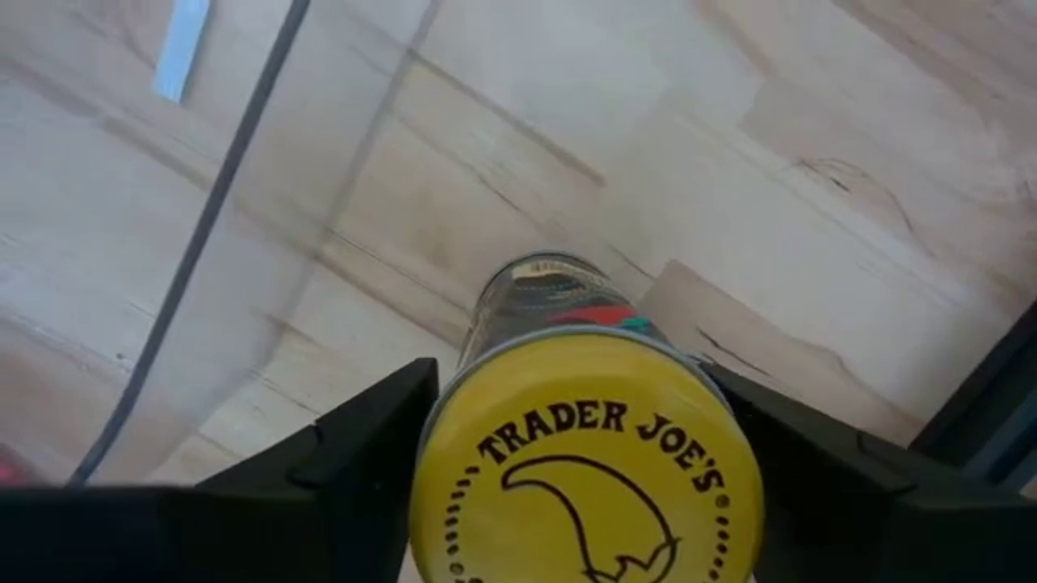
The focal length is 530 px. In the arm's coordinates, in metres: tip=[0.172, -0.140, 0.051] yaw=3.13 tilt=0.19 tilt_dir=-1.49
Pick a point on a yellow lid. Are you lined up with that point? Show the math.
Yellow lid: at (587, 470)
Going straight down, the gripper lands at: (569, 383)
Offset right in the image ≈ -0.001 m
Offset up in the image ≈ 0.003 m
Image right, in the arm's axes = (cos(yaw), sin(yaw)) = (cos(3.13), sin(3.13)) = (-1.000, 0.012)
Image up, in the arm's axes = (-sin(yaw), cos(yaw)) = (-0.012, -1.000)
Move = offset right × image right + offset up × image up = -0.001 × (-1.000, 0.012) + 0.003 × (-0.012, -1.000) = (0.001, -0.003) m
Target = tip + move = (0.172, -0.140) + (0.001, -0.003) = (0.173, -0.143) m
Length of the move = √(0.001² + (-0.003)²) = 0.003 m
Lined up (within 0.02 m)? 0.003 < 0.02, so yes
